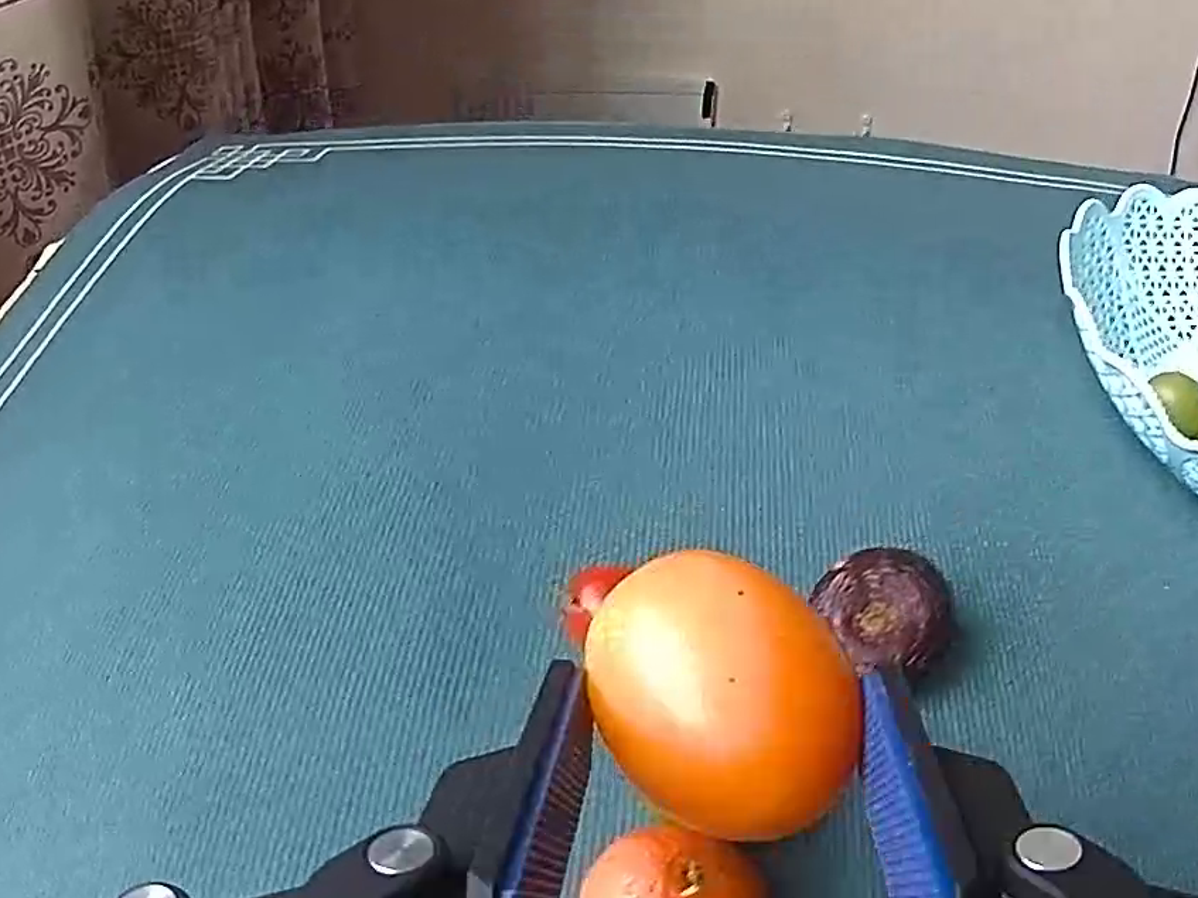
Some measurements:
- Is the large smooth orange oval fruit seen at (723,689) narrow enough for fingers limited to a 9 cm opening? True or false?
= true
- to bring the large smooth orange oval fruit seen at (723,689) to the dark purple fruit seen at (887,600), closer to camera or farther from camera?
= farther
